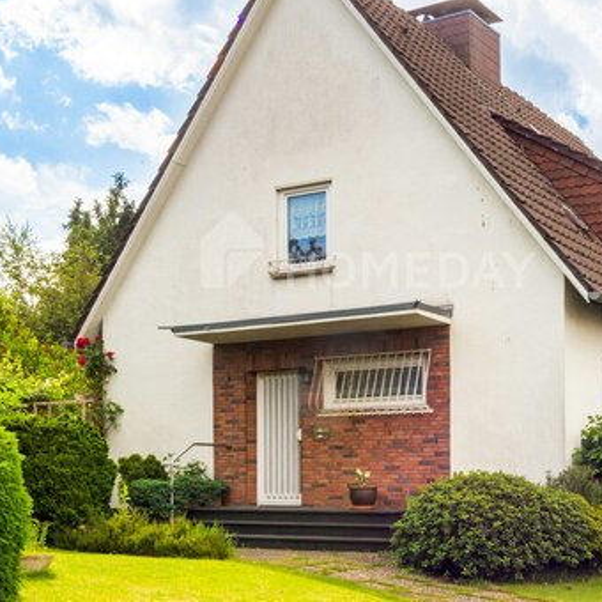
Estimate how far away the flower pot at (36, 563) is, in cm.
984.4
